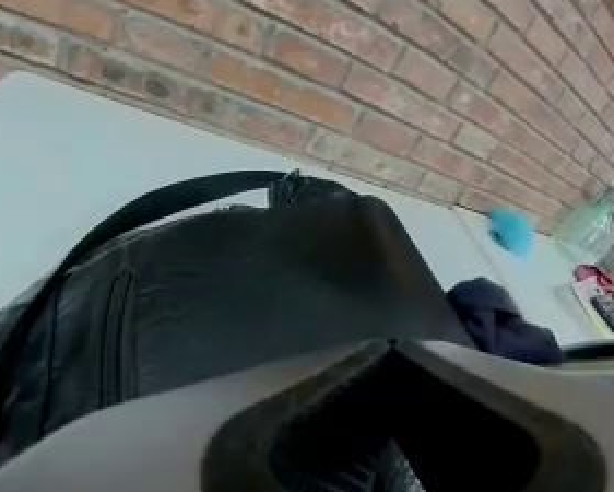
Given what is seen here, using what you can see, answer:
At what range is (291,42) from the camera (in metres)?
0.393

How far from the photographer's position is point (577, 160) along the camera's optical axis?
643 mm

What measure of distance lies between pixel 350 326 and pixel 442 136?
0.482 meters

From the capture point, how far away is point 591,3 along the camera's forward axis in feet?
1.144

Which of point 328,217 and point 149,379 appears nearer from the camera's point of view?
point 149,379

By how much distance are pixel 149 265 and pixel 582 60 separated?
2.521 feet

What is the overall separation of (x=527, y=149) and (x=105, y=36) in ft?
2.579

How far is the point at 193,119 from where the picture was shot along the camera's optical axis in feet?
1.501

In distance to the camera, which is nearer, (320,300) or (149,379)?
(149,379)

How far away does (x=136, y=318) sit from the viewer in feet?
0.573

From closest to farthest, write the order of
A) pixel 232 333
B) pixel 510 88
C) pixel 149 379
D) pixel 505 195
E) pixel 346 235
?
pixel 149 379 → pixel 232 333 → pixel 346 235 → pixel 510 88 → pixel 505 195

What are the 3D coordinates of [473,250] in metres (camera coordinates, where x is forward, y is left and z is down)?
(0.582, -0.314, 0.016)

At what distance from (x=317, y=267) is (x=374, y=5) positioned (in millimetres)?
376

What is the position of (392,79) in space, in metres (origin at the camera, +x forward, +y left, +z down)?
(0.449, -0.124, -0.253)

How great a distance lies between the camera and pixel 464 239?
0.601 metres

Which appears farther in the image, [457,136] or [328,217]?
[457,136]

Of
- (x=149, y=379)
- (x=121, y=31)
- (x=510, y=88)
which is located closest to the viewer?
(x=149, y=379)

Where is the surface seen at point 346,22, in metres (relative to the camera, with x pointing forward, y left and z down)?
(0.380, -0.042, -0.298)

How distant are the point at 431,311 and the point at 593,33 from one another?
2.195ft

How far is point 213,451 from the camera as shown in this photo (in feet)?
0.199

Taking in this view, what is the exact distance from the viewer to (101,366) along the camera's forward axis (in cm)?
15.9

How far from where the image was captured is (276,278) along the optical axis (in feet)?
0.660

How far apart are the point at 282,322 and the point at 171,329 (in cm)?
5.8
